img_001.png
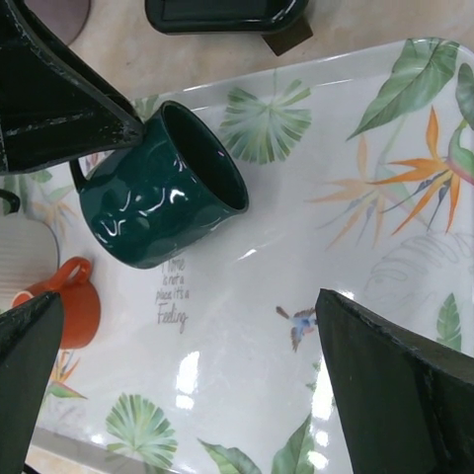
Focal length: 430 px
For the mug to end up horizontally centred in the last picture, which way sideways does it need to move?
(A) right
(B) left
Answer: A
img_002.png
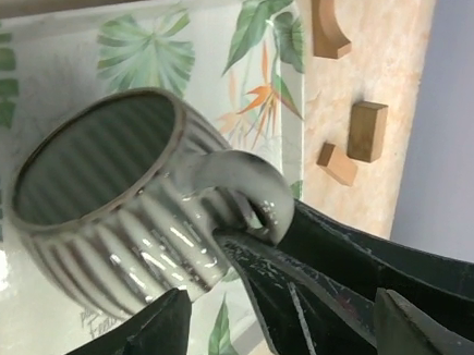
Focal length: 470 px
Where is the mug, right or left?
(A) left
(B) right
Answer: A
